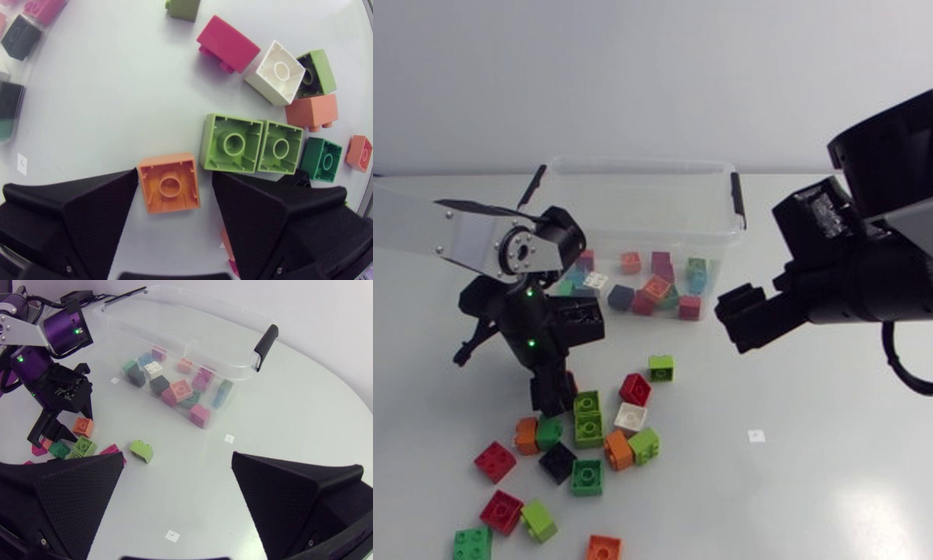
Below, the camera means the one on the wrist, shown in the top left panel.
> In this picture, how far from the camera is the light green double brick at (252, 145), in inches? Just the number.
4.0
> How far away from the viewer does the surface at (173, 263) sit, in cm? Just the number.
12.9
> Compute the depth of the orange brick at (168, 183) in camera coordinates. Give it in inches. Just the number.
4.0
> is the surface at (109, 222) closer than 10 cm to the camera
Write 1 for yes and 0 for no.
1
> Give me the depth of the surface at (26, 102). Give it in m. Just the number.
0.103
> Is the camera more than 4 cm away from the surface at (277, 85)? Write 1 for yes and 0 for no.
1
